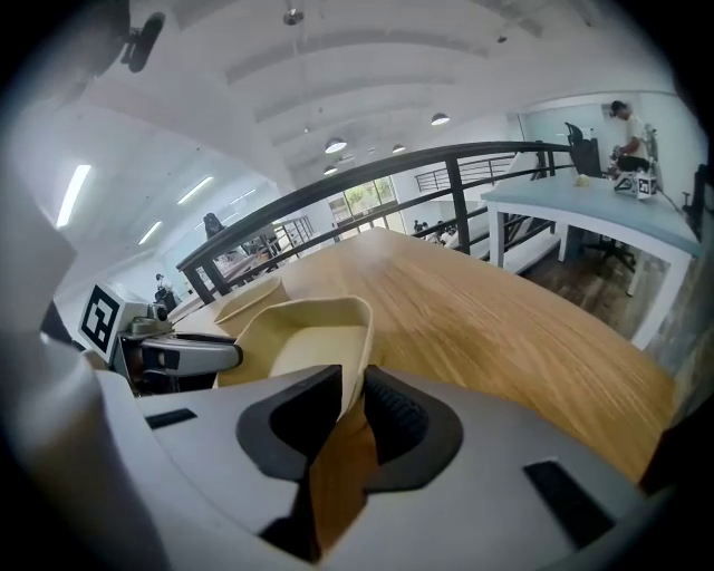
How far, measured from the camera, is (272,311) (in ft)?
0.58

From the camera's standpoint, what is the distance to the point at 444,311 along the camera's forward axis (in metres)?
0.17

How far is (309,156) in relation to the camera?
14.784 feet

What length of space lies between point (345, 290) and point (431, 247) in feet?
0.65

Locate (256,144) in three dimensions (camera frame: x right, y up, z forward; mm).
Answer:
(-1911, 2702, 2390)

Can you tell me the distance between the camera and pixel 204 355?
0.13 metres

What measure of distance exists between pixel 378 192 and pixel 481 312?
711.9 centimetres

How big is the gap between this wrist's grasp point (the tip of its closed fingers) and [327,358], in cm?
4.8

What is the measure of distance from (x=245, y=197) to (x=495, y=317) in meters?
5.47

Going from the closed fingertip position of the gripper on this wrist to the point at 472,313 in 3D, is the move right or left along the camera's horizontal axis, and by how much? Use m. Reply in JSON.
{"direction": "right", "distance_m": 0.130}

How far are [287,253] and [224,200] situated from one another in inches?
188.74

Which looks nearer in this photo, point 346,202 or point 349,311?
point 349,311

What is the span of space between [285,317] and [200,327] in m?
0.51

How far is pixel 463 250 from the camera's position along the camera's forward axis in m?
0.92

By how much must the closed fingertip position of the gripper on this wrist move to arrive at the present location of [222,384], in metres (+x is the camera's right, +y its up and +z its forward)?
(-0.126, -0.046, 0.021)

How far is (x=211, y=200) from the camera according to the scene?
135.71 inches

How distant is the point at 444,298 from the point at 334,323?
134mm

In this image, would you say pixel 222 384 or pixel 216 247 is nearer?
pixel 222 384

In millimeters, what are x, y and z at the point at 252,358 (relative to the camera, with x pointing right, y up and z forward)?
(-113, -81, 160)

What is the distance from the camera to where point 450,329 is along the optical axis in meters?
0.15

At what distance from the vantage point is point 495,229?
586 millimetres

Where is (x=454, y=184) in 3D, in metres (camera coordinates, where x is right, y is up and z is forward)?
(0.530, 0.538, 0.749)

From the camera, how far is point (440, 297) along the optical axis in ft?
0.64

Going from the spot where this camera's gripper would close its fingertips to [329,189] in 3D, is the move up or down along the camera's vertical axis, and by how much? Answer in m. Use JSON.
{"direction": "up", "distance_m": 0.458}

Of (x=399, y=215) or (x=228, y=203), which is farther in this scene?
(x=399, y=215)

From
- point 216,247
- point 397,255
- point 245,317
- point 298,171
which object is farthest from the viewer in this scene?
point 298,171

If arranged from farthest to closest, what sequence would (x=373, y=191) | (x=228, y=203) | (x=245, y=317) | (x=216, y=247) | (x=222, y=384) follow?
1. (x=373, y=191)
2. (x=228, y=203)
3. (x=216, y=247)
4. (x=245, y=317)
5. (x=222, y=384)
